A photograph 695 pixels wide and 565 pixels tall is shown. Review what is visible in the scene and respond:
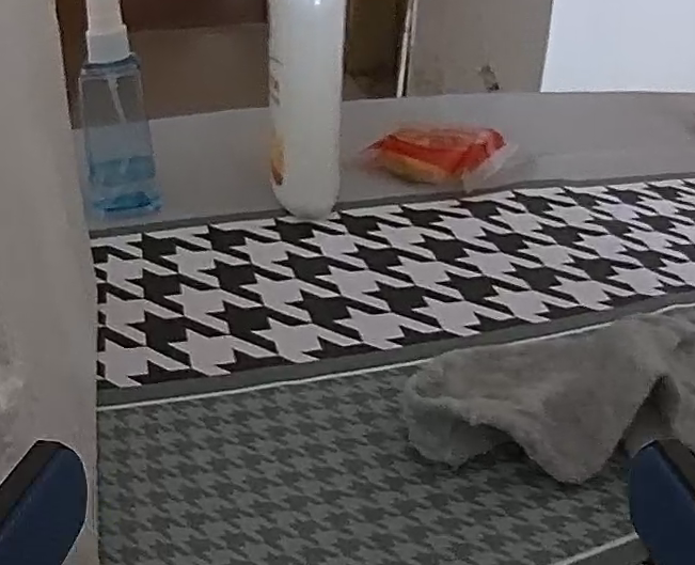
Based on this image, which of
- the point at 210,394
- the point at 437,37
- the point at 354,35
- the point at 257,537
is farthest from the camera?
the point at 354,35

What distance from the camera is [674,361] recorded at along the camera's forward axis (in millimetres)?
252

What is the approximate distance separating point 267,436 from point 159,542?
0.189ft

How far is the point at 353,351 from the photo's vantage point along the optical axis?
0.273 m

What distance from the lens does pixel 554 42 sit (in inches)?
52.51

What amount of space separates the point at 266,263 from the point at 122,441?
0.412 feet

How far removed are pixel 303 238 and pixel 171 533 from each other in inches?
7.13

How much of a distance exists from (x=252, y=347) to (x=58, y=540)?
0.589ft

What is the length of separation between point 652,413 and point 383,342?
0.115 m

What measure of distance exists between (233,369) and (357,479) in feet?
0.238

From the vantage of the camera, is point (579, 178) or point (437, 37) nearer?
point (579, 178)

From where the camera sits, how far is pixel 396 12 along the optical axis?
266.5cm

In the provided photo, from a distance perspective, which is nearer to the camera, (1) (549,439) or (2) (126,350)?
(1) (549,439)

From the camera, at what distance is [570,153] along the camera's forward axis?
447 millimetres

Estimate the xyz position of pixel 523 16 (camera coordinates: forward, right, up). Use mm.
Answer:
(1406, 411, 617)

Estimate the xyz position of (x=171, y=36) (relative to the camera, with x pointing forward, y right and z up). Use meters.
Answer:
(3.374, -0.981, 1.352)

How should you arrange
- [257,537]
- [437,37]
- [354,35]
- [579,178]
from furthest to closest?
[354,35]
[437,37]
[579,178]
[257,537]

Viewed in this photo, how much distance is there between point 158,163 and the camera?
408mm

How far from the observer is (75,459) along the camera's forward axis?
10.3 cm

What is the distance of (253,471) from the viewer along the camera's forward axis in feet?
0.722

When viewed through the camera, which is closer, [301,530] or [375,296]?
[301,530]

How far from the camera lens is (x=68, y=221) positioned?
0.225 m

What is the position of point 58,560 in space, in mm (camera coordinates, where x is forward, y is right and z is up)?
(93, -47, -45)
